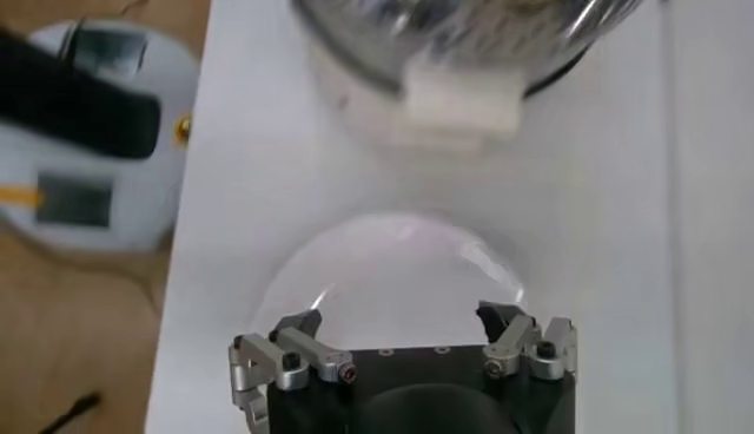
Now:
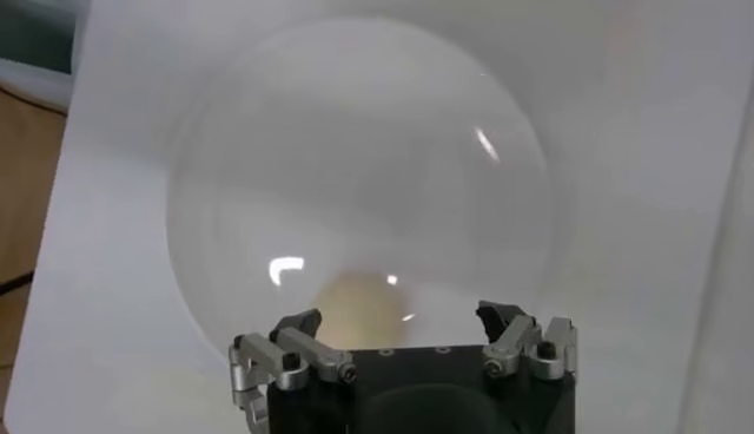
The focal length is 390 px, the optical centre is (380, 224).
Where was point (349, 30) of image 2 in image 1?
[361, 227]
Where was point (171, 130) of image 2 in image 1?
[236, 317]
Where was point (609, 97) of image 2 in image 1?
[561, 236]
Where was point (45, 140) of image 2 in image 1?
[79, 282]
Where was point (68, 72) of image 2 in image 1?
[106, 227]
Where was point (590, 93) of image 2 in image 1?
[546, 236]
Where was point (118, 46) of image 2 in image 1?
[193, 261]
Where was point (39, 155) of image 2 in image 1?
[73, 296]
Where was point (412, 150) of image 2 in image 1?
[419, 304]
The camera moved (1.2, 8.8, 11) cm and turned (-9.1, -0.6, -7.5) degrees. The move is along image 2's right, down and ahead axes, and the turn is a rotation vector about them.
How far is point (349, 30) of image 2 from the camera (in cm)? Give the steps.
Match in image 1: (361, 227)
Lens distortion: small
Without the rotation = (361, 227) rotated by (9.1, 0.6, 7.5) degrees = (369, 163)
Parallax in y = 163 - 30 = 133 px
Pixels from centre = 163 - 224 = -61 px
Depth = (focal length * move down - pixels from centre * move ahead) / parallax = (390 * 8.8 - (-61) * 11) / 133 = (3432 - (-671)) / 133 = 4103 / 133 = 30.8 cm
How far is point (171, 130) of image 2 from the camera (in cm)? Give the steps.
Match in image 1: (236, 317)
Lens distortion: small
Without the rotation = (236, 317) rotated by (9.1, 0.6, 7.5) degrees = (237, 235)
Parallax in y = 235 - 130 = 105 px
Pixels from centre = 235 - 224 = 11 px
Depth = (focal length * move down - pixels from centre * move ahead) / parallax = (390 * 8.8 - 11 * 11) / 105 = (3432 - 121) / 105 = 3311 / 105 = 31.5 cm
